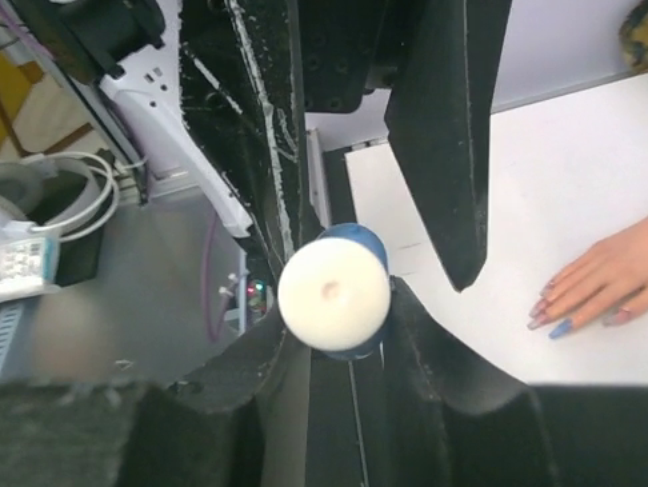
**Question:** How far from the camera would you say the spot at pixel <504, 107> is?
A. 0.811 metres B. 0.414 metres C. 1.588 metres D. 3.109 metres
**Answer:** A. 0.811 metres

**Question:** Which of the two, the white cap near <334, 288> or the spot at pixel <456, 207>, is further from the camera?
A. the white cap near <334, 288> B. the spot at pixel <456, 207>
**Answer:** B. the spot at pixel <456, 207>

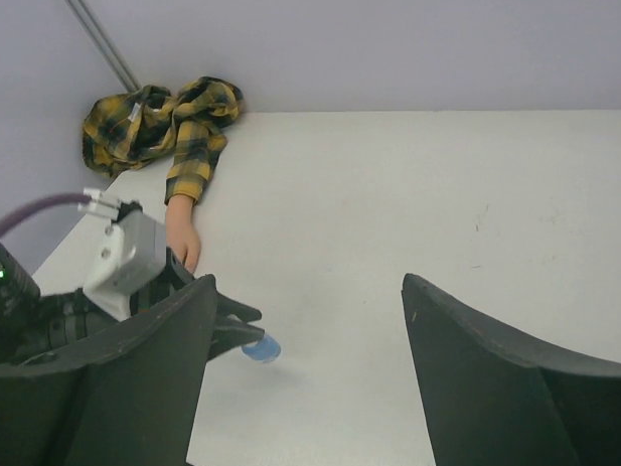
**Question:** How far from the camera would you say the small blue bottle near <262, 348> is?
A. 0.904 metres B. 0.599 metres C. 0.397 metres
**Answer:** C. 0.397 metres

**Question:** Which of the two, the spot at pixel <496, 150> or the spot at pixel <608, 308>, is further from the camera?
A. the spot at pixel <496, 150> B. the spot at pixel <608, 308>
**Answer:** A. the spot at pixel <496, 150>

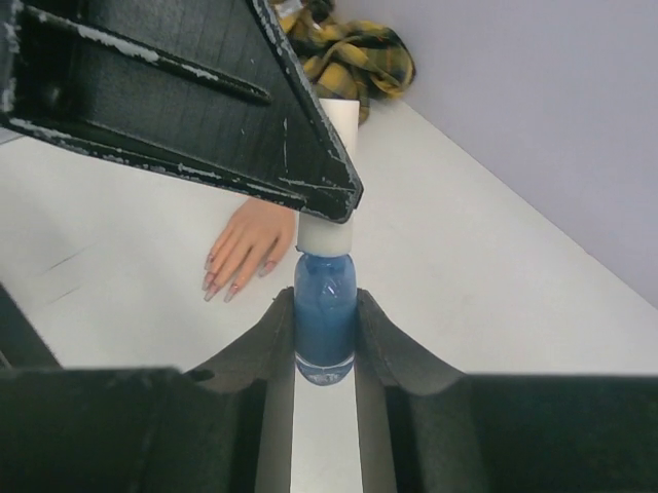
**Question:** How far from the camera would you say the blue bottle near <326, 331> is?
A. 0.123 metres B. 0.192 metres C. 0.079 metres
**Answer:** A. 0.123 metres

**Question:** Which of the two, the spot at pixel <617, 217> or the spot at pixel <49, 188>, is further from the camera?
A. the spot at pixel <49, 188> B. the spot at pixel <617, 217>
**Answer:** B. the spot at pixel <617, 217>

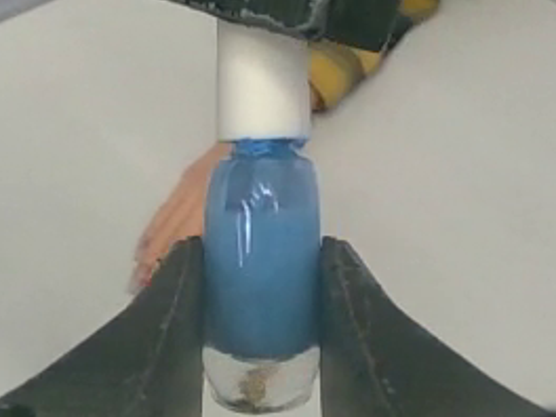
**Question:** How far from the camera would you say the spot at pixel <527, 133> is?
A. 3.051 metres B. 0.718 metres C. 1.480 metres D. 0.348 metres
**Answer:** B. 0.718 metres

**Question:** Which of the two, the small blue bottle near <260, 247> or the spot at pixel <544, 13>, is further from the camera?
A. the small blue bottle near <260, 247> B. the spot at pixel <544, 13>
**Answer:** B. the spot at pixel <544, 13>

